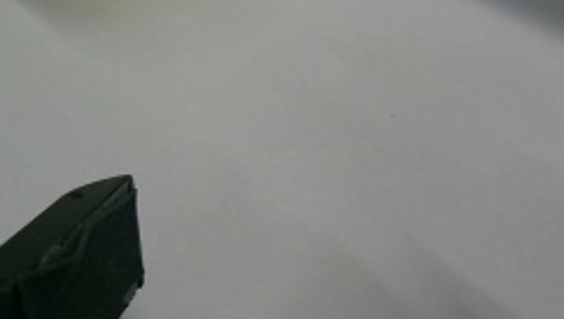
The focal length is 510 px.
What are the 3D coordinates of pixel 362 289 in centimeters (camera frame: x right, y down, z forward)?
(2.2, 3.5, 13.4)

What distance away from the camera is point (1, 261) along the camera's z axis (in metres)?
0.066

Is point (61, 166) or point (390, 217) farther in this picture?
point (61, 166)

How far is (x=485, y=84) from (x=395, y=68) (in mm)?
30

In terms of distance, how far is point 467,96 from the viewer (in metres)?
0.162

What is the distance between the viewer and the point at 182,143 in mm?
169

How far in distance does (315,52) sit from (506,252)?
93 millimetres

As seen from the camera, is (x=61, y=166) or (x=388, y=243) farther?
(x=61, y=166)

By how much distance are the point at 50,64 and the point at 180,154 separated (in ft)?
0.240

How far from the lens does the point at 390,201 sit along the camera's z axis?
146 mm

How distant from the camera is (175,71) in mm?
187

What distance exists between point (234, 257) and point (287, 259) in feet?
0.051

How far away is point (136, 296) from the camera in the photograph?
143 mm

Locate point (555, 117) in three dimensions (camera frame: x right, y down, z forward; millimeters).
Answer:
(85, -13, 152)

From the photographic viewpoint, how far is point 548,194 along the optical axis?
139 millimetres

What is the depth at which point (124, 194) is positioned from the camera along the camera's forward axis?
0.292ft

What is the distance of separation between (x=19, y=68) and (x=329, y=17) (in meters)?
0.120

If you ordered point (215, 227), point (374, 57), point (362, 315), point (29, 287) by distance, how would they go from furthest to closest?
1. point (374, 57)
2. point (215, 227)
3. point (362, 315)
4. point (29, 287)

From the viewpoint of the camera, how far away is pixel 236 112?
172 millimetres

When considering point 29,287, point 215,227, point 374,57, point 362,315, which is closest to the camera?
point 29,287

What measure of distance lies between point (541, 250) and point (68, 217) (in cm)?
11.6

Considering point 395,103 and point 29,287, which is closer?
point 29,287

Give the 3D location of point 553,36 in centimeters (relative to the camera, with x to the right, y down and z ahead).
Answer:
(9.4, -4.3, 16.9)
